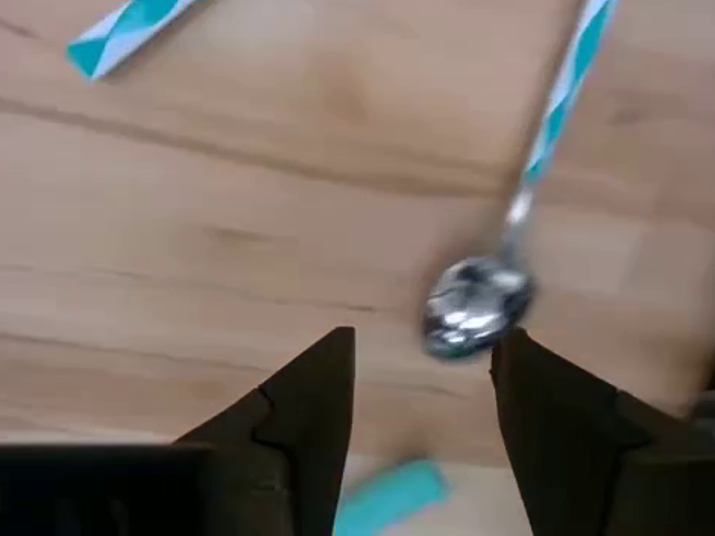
In gripper-forward terms, how far away is the turquoise-and-white patterned handle at pixel x=576, y=59 from the tips? Answer in centimeters. -> ~7.6 cm
By how much, and which way, is the turquoise-and-white patterned handle at pixel x=576, y=59 off to the side of the gripper? Answer in centimeters. -> 5.5 cm right
What vertical correction in the tool frame aligns the tool tip with the turquoise-and-white patterned handle at pixel x=576, y=59? Answer in centimeters. -> 6.2 cm up
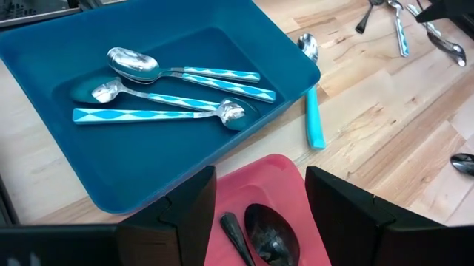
In gripper-forward terms, how far away is the red tray at pixel x=267, y=184 from the tips? Answer in centimeters. -> ~14.0 cm
By how much, and which way, is the turquoise-handled spoon at pixel x=98, y=91 off to the side of the gripper? Answer in centimeters. -> 16.3 cm left
What vertical correction in the tool frame aligns the tool tip with the turquoise-handled spoon at pixel x=98, y=91? Answer in centimeters. -> 1.3 cm up
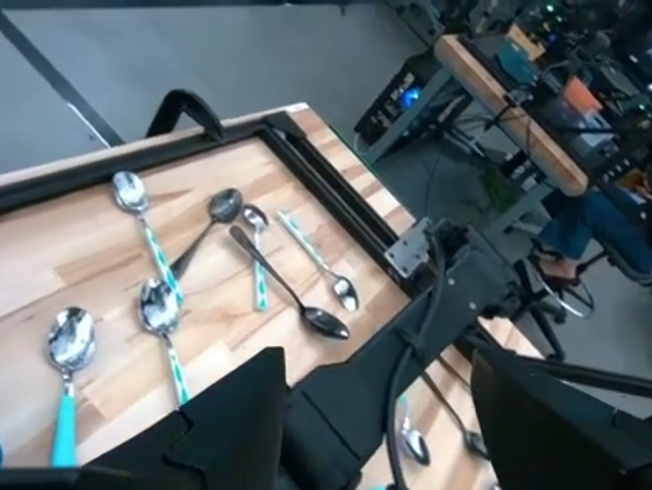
In gripper-forward terms, how far away is the shiny silver spoon at pixel x=159, y=309 from the tips? Answer in centimeters. -> ~37.3 cm
By how much, and which way, is the shiny silver spoon at pixel x=159, y=309 off to the side of the gripper? Answer in centimeters. -> 19.0 cm left
